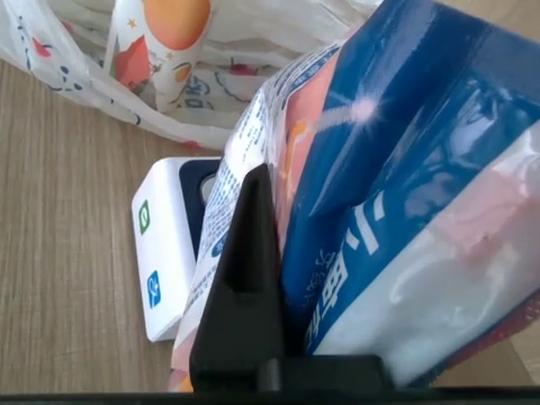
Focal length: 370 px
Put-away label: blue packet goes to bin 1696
Tell me the distance from the viewpoint to pixel (303,377). 5.9 cm
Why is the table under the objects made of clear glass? The surface isn't clear glass; it has a brown wood-grain look.
Between pixel (63,340) and pixel (251,72), how much farther out is the latter? 20.7 cm
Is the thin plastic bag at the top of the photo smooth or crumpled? The thin plastic bag is crumpled.
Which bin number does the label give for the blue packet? Bin 1696
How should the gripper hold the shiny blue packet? It should grip the packet gently so that the soft wrapping doesn't tear and the contents aren't crushed.
So how much further back is the spot at (167,264) than the packet at (431,214), then? 13.9 cm
